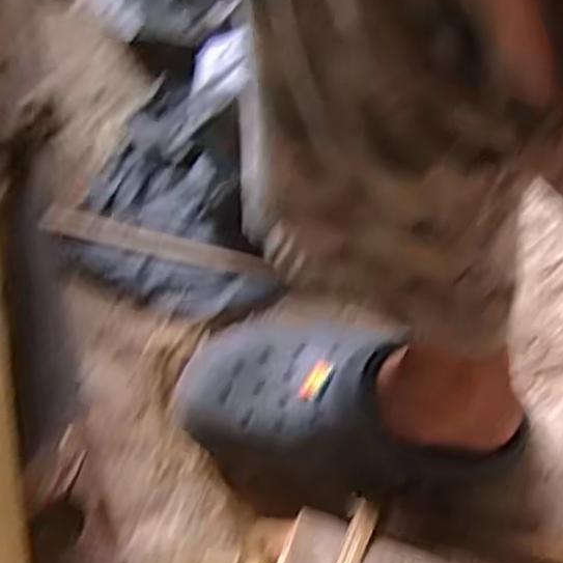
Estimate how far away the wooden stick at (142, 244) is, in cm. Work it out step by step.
Opposite edges: (43, 216), (272, 270)
Physical size ≈ 19.9 cm
Size in pixels = √((272 − 43)² + (270 − 216)²) = 235 px
Focal length ≈ 810 px
Depth = focal length × physical size ÷ size in pixels = 810 × 19.9 ÷ 235 = 68.6 cm
